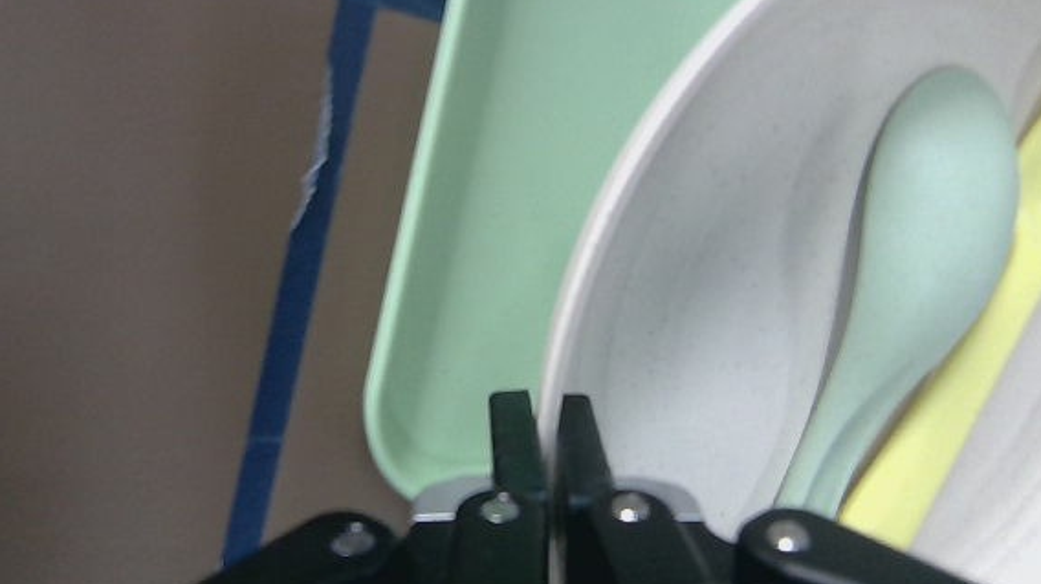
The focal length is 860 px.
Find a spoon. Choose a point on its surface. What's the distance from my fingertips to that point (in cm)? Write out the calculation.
Where the fingertips would meet: at (542, 447), depth ~ 15.9 cm
Spoon: at (939, 189), depth ~ 17.1 cm
Ahead = object depth - fingertip depth = 17.1 - 15.9 = 1.2 cm
Right of the fingertips ~ 8.0 cm
Down from the fingertips ~ -4.9 cm
Distance = sqrt(ahead**2 + right**2 + down**2) = sqrt(1.2**2 + 8.0**2 + (-4.9)**2) = 9.5 cm
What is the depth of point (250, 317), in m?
0.215
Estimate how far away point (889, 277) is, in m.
0.175
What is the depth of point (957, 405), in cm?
19.4
